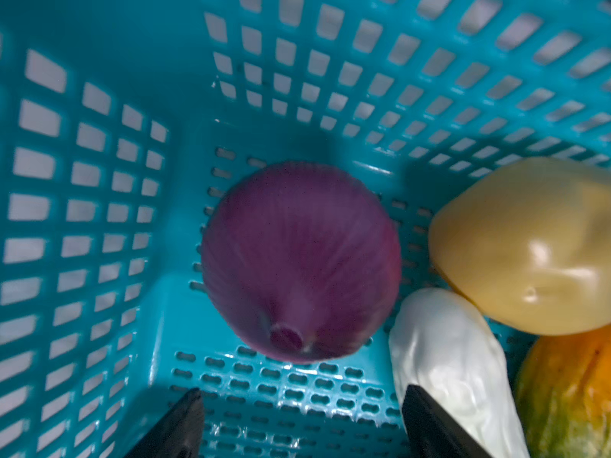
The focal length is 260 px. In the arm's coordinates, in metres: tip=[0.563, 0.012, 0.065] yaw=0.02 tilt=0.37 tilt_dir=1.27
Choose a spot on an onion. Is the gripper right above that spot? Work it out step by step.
Onion: at (275, 243)
Going straight down, the gripper lands at: (290, 339)
Gap right in the image ≈ -0.009 m
Gap up in the image ≈ 0.054 m
Image right, in the arm's axes = (cos(yaw), sin(yaw)) = (cos(0.02), sin(0.02)) = (1.000, 0.020)
Image up, in the arm's axes = (-sin(yaw), cos(yaw)) = (-0.020, 1.000)
Move = gap right · image right + gap up · image up = -0.009 · (1.000, 0.020) + 0.054 · (-0.020, 1.000) = (-0.010, 0.054) m
New position = tip + move = (0.563, 0.012) + (-0.010, 0.054) = (0.553, 0.066) m
Length of the move = √((-0.010)² + 0.054²) = 0.055 m
Lined up (within 0.02 m)? 0.055 ≥ 0.02, so no
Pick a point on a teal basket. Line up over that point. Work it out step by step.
Teal basket: at (117, 105)
Going straight down, the gripper lands at: (290, 339)
Gap right in the image ≈ -0.060 m
Gap up in the image ≈ 0.095 m
Image right, in the arm's axes = (cos(yaw), sin(yaw)) = (cos(0.02), sin(0.02)) = (1.000, 0.020)
Image up, in the arm's axes = (-sin(yaw), cos(yaw)) = (-0.020, 1.000)
Move = gap right · image right + gap up · image up = -0.060 · (1.000, 0.020) + 0.095 · (-0.020, 1.000) = (-0.062, 0.094) m
New position = tip + move = (0.563, 0.012) + (-0.062, 0.094) = (0.501, 0.106) m
Length of the move = √((-0.062)² + 0.094²) = 0.113 m
Lined up already (within 0.02 m)? 0.113 ≥ 0.02, so no
